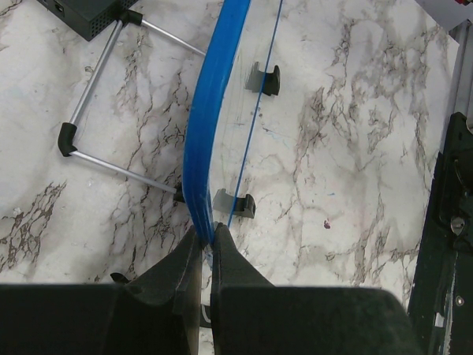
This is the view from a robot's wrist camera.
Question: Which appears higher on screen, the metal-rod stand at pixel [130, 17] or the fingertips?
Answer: the metal-rod stand at pixel [130, 17]

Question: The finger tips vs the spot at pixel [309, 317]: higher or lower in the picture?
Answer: higher

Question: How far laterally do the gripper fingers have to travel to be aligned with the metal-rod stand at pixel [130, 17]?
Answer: left 7.9 centimetres

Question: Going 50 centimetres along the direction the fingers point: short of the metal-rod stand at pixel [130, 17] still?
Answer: no

